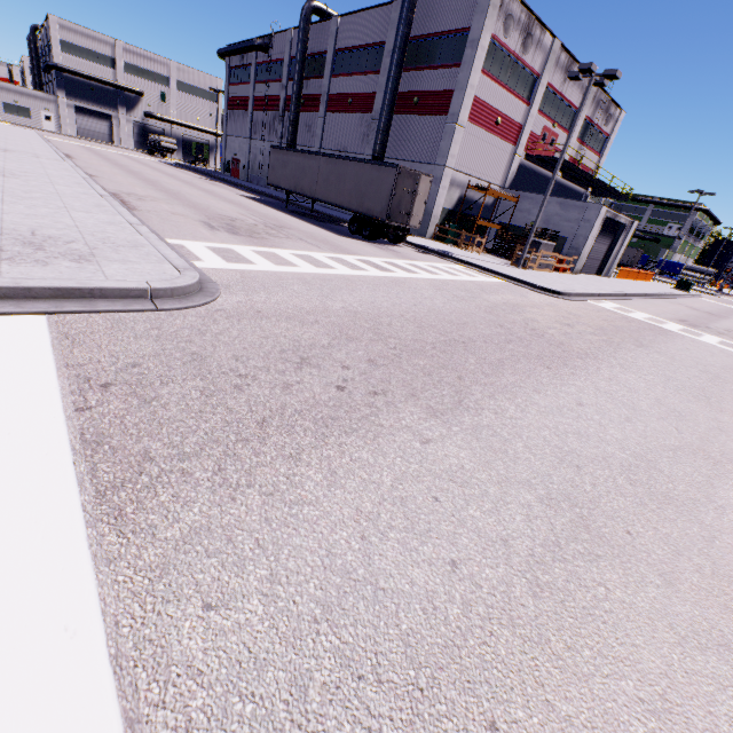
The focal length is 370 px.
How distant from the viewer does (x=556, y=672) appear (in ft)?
7.61

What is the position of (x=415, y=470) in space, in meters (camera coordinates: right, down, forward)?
(0.50, 1.07, 3.79)

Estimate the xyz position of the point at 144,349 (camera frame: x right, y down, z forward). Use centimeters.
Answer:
(-288, -22, 476)

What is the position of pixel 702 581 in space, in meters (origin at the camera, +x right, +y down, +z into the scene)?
(3.01, 1.92, 3.28)

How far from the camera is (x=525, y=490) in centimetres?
388

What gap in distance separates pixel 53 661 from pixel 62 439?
186cm

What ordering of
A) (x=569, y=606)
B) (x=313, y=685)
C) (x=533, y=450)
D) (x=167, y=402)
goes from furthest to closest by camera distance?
(x=533, y=450)
(x=167, y=402)
(x=569, y=606)
(x=313, y=685)

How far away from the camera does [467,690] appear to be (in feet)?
6.99

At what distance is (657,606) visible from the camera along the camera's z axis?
2936 mm

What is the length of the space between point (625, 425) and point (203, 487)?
20.5ft

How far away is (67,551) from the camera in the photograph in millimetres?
2334

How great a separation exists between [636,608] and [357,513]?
7.53 feet

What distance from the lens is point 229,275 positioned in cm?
862

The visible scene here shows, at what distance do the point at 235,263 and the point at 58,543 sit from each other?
841 cm

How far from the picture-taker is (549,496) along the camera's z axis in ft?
12.7

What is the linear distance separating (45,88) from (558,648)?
11022 cm

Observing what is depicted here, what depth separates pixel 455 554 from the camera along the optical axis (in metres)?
2.96

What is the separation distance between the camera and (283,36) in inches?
1496

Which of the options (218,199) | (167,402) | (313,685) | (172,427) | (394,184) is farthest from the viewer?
(218,199)

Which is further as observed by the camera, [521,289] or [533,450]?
[521,289]

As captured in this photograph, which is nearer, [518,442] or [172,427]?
[172,427]

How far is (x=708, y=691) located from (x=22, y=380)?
6.21 meters

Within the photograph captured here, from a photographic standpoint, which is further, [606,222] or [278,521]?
[606,222]
